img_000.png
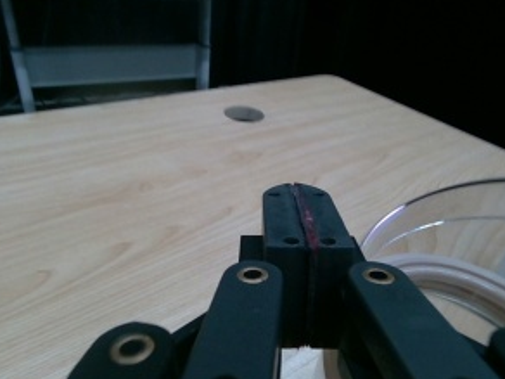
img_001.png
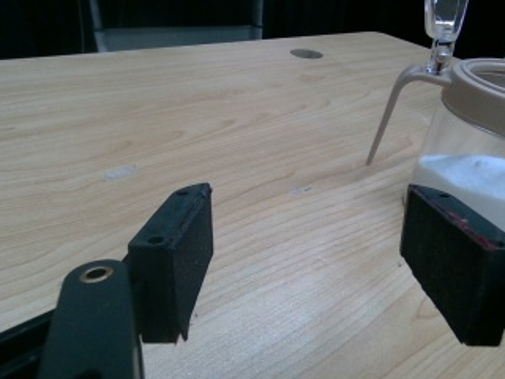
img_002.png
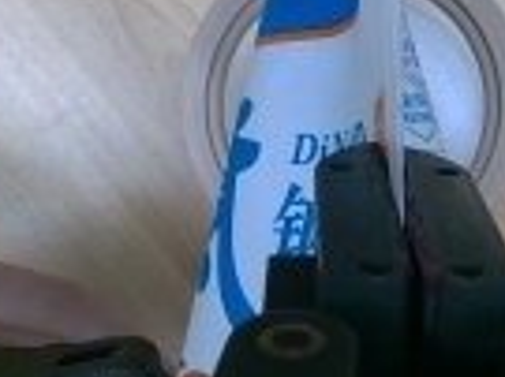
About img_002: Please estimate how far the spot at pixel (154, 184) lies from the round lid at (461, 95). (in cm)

13.4 centimeters

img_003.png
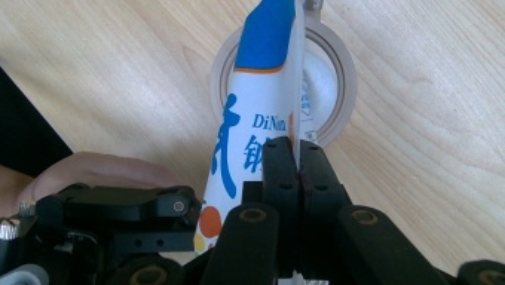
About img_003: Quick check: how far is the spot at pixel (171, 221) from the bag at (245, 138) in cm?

5.5 centimeters

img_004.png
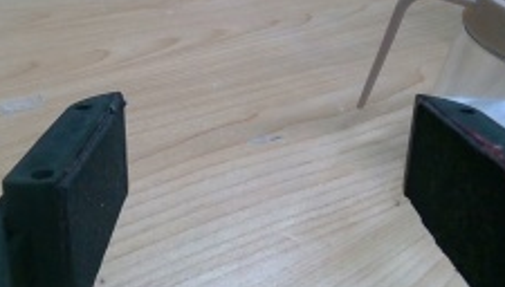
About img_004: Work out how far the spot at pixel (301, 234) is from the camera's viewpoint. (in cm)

20.3 centimeters

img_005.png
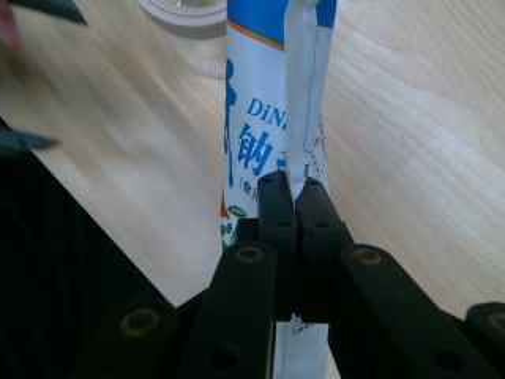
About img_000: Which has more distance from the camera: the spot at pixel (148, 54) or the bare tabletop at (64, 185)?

The spot at pixel (148, 54)

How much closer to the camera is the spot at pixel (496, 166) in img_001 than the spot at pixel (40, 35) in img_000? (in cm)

117.5 centimeters

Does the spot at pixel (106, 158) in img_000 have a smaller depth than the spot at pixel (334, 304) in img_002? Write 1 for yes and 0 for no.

0

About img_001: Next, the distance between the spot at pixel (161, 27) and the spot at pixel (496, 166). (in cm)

160.8 centimeters

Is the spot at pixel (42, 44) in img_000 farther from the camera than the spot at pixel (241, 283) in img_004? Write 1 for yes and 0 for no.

1

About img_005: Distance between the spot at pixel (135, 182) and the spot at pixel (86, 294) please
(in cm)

12.3 centimeters

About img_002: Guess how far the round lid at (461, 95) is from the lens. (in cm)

18.1 centimeters

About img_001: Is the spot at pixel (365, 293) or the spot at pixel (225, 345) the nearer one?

The spot at pixel (225, 345)

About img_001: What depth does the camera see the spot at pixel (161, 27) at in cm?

152.2 centimeters

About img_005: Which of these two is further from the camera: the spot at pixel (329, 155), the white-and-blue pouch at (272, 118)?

The spot at pixel (329, 155)

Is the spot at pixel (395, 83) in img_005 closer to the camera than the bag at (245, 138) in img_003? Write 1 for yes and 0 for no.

0

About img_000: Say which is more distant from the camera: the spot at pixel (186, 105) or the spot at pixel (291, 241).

The spot at pixel (186, 105)

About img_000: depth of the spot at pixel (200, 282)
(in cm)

23.2 centimeters

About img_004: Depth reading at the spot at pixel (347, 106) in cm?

28.4 centimeters

